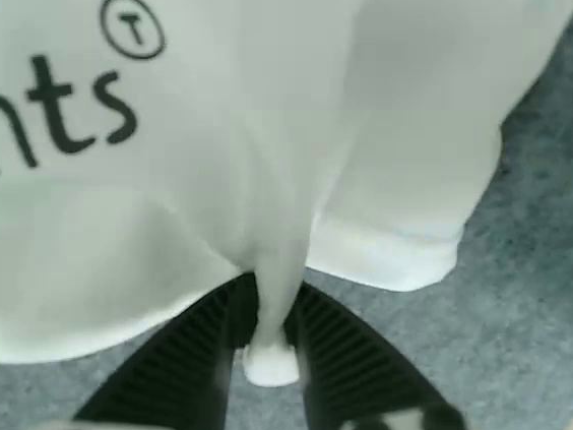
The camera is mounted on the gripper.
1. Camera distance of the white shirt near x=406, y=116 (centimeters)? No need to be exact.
I'd estimate 16 centimeters.
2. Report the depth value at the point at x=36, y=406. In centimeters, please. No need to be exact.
Depth: 15 centimeters.
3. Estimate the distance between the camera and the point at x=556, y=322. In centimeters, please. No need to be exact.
It's about 19 centimeters away.
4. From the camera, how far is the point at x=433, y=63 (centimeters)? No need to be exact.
Approximately 15 centimeters.
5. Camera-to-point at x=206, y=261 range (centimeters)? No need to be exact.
16 centimeters from the camera.
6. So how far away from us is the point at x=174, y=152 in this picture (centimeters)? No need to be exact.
That's 14 centimeters.
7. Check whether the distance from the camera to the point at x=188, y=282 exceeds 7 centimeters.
yes
